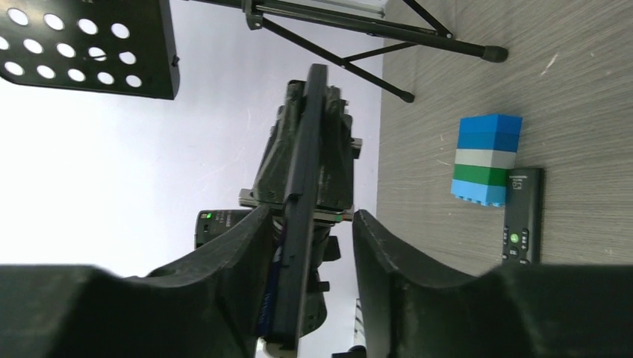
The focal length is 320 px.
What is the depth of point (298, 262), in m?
0.11
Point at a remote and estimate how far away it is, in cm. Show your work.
Position in the image: (524, 184)
Edges: (505, 215), (541, 217)
Size in the image = √((541 - 505)² + (217 - 215)²) = 36 px
True size ≈ 3.4 cm
Distance = focal length · true size / size in the image = 320 · 3.4 / 36 = 30.2 cm
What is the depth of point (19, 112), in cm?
65.3
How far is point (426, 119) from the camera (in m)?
0.55
